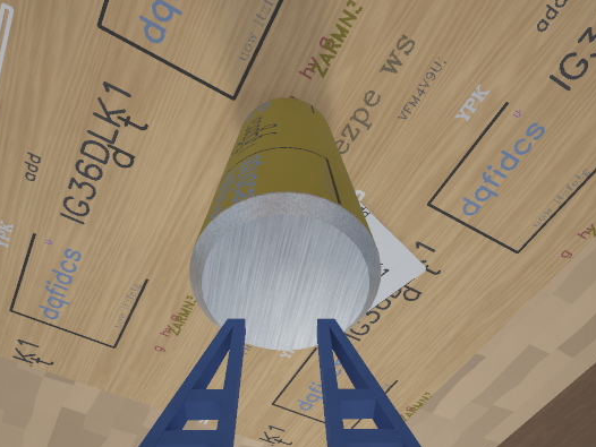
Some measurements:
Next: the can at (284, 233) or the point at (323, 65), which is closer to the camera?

The can at (284, 233).

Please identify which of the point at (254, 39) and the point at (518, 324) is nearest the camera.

The point at (254, 39).

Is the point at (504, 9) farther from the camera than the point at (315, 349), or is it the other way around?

The point at (315, 349).

